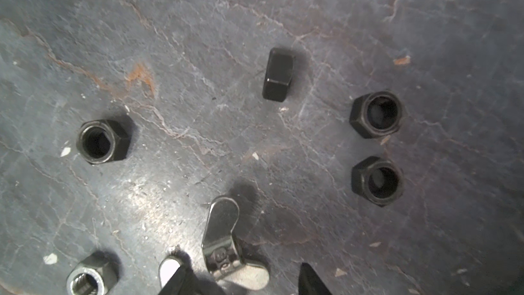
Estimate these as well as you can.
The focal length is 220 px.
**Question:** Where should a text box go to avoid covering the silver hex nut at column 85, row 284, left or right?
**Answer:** right

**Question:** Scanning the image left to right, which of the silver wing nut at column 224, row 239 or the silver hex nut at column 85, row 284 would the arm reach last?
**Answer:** the silver wing nut

